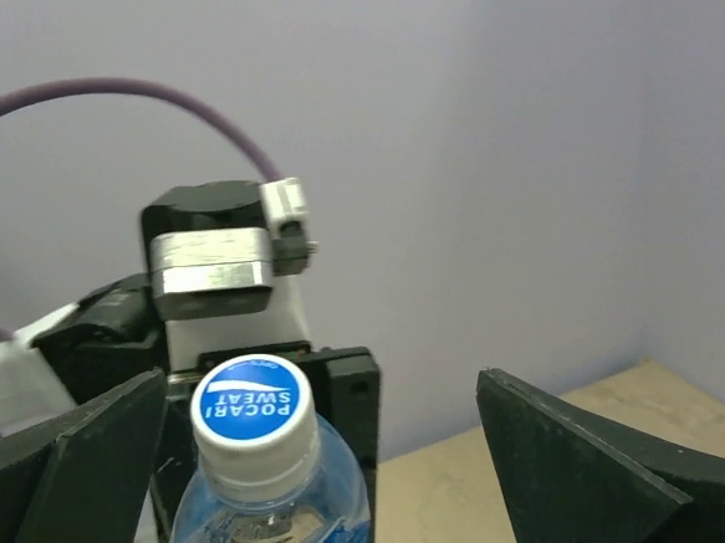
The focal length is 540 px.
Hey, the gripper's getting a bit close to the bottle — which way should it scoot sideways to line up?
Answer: Left
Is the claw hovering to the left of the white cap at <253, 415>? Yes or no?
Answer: No
